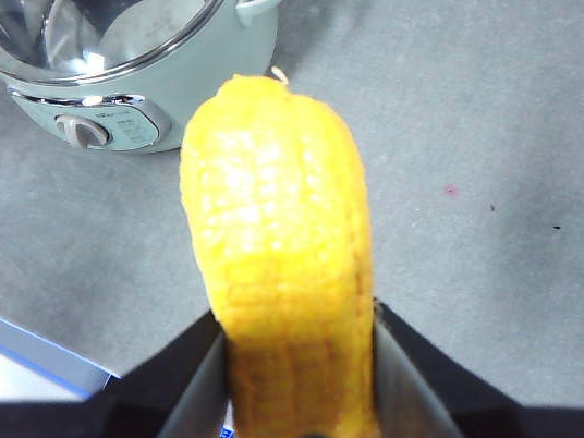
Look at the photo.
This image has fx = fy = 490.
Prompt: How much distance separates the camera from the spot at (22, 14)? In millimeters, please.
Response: Somewhere near 462 millimeters.

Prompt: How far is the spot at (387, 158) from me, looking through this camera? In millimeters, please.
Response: Around 444 millimeters.

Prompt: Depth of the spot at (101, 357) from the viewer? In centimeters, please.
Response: Estimated at 43.3 centimeters.

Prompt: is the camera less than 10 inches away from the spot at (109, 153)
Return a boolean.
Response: false

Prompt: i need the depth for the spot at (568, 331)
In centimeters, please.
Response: It's roughly 38.2 centimeters from the lens.

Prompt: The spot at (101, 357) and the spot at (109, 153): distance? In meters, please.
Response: My estimate is 0.193 meters.

